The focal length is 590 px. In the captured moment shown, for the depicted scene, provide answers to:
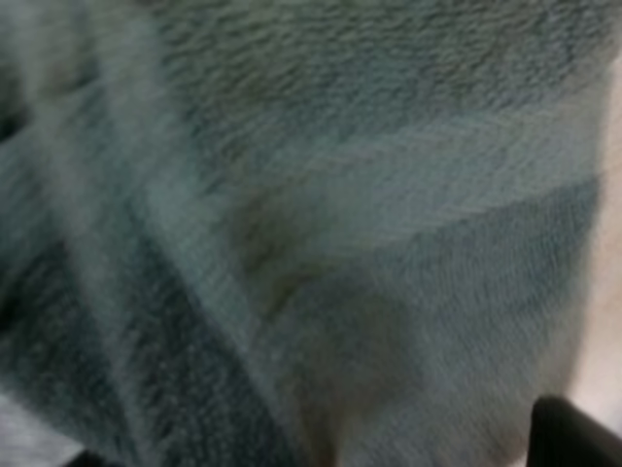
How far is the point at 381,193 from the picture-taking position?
120mm

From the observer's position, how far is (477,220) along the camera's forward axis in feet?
0.443

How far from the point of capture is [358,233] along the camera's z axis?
11.9 cm

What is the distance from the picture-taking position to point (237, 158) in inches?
3.95

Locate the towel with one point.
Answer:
(322,196)
